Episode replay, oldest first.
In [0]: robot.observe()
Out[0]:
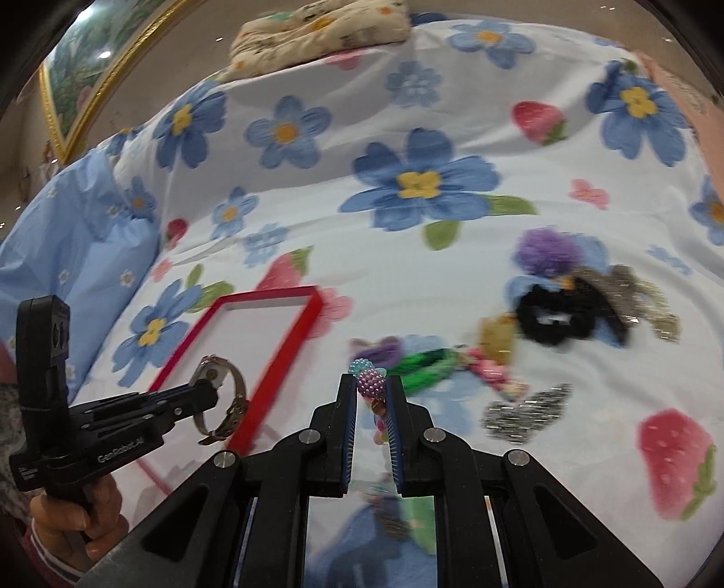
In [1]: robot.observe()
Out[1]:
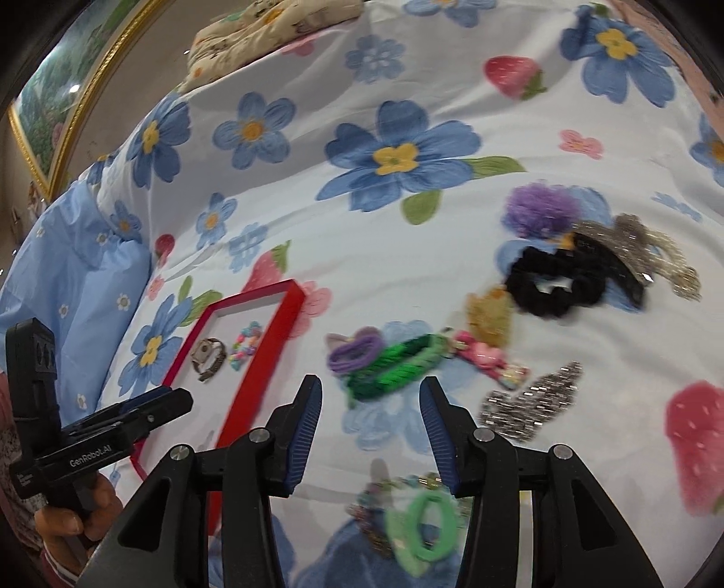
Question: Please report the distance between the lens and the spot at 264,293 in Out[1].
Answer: about 34.0 cm

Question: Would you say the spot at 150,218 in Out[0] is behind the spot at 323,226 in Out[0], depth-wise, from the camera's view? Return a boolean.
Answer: true

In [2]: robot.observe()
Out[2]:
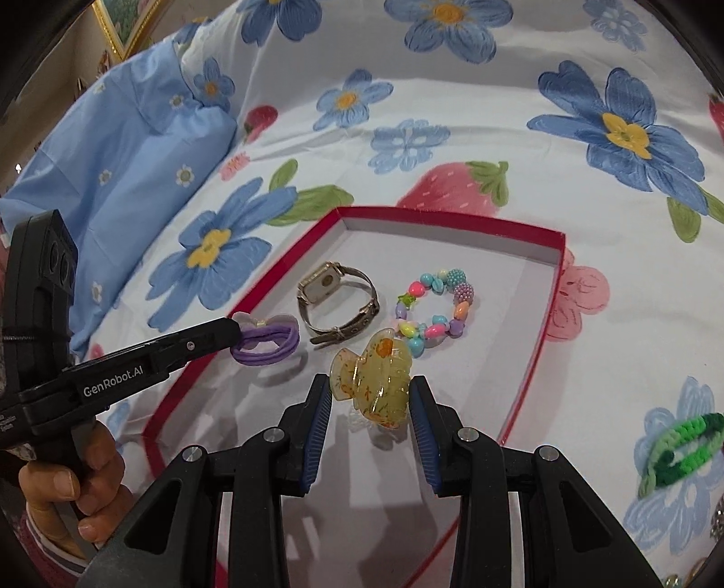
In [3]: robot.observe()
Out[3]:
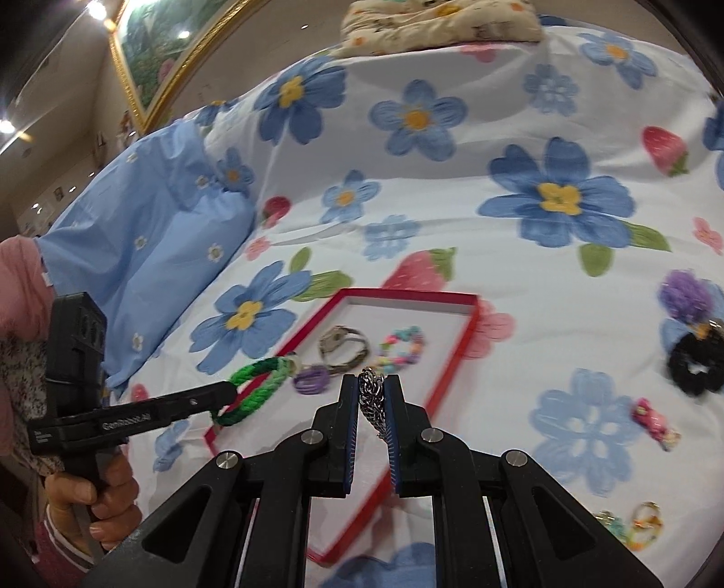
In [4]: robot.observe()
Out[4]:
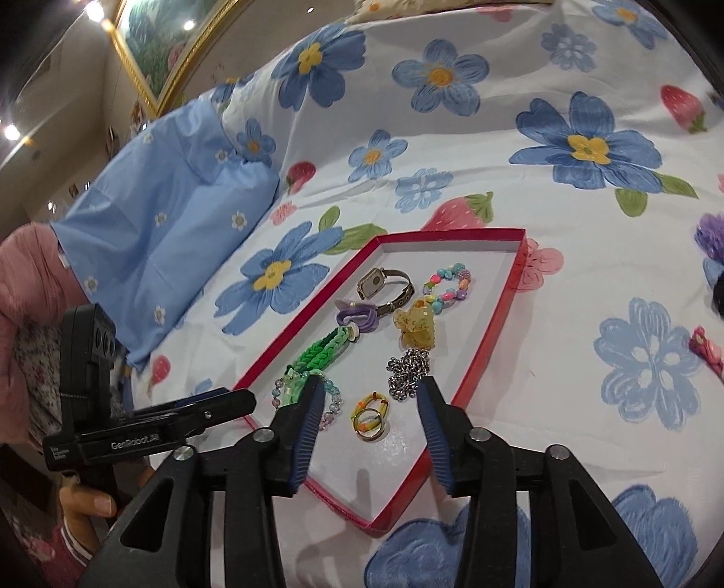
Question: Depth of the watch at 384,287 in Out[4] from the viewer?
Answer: about 32.1 cm

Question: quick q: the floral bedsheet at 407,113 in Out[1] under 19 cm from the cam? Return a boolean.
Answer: false

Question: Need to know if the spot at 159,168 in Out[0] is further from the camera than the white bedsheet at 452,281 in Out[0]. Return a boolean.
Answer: true

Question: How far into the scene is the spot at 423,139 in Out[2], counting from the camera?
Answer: about 29.5 cm

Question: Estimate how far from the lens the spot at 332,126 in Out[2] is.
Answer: about 36.6 cm

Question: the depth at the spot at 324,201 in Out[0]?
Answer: about 50.4 cm

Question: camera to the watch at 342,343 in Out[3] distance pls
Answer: about 34.6 cm

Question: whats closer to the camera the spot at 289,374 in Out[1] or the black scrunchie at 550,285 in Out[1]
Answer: the black scrunchie at 550,285 in Out[1]

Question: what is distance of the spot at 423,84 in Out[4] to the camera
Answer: about 38.5 cm

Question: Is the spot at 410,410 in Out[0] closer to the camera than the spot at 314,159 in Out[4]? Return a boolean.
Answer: true

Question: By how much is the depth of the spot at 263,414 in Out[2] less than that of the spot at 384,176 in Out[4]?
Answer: 32.1 cm

